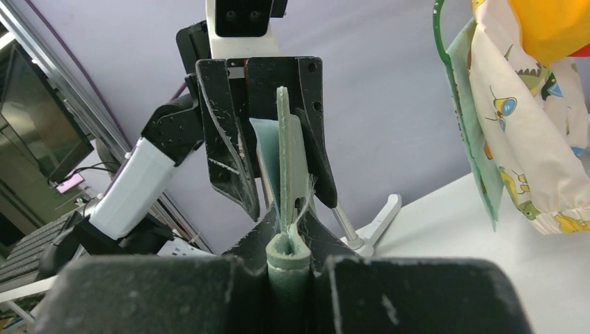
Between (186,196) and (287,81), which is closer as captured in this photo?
(287,81)

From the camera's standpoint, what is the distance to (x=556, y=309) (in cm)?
38.0

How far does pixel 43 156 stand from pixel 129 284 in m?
0.856

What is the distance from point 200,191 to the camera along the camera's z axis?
0.761 meters

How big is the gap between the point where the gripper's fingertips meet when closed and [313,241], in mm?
61

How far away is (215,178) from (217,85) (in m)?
0.073

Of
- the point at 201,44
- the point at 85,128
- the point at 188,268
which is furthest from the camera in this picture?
the point at 85,128

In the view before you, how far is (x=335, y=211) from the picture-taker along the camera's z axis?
0.603m

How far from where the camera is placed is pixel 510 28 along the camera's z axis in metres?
0.333

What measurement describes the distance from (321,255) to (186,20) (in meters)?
0.662

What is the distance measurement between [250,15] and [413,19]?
506mm

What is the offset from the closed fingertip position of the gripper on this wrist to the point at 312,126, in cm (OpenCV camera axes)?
(1.6, -4.8, 7.7)

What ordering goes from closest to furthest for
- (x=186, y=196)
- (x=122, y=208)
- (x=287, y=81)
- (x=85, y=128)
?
(x=287, y=81) → (x=122, y=208) → (x=85, y=128) → (x=186, y=196)

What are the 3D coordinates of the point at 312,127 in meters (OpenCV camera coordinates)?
(0.014, -0.030, 0.226)

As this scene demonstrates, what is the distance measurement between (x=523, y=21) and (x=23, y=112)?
0.880 metres

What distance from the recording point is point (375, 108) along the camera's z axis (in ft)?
2.229

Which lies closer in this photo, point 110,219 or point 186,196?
point 110,219

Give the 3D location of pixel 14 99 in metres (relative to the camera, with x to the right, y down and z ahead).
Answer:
(-0.566, -0.139, 0.607)

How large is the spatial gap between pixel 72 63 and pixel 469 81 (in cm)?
75.7

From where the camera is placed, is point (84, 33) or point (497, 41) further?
point (84, 33)

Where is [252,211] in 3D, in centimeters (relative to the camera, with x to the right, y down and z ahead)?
(-2.7, 2.8, 19.5)

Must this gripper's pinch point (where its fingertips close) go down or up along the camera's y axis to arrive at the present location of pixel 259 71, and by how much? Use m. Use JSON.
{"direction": "up", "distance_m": 0.094}

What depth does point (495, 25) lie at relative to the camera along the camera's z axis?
0.320m

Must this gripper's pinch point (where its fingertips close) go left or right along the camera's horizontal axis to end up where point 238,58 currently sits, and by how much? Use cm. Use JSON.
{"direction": "left", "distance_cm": 4.4}

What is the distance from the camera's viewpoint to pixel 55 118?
1.806 ft

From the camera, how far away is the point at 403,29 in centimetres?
61.7

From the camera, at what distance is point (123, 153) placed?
686 millimetres
